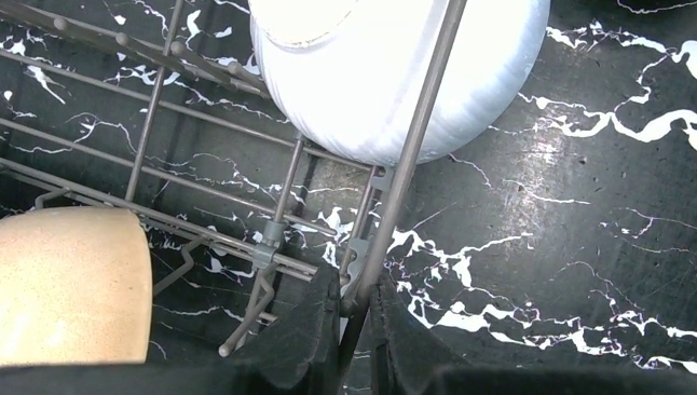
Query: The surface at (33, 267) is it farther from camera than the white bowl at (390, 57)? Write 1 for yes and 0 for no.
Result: 1
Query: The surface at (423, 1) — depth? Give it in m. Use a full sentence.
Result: Along the camera's viewing axis, the surface at (423, 1) is 0.140 meters out.
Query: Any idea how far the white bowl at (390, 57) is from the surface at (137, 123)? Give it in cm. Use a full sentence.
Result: The direct distance between the white bowl at (390, 57) and the surface at (137, 123) works out to 21.5 centimeters.
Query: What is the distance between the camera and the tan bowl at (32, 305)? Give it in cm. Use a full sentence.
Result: The range from the camera to the tan bowl at (32, 305) is 16.8 centimeters.
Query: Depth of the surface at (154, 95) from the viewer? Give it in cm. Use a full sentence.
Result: The distance between the lens and the surface at (154, 95) is 26.8 centimeters.
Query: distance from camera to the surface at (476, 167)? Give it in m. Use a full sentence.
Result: The z-distance from the camera to the surface at (476, 167) is 0.285 meters.
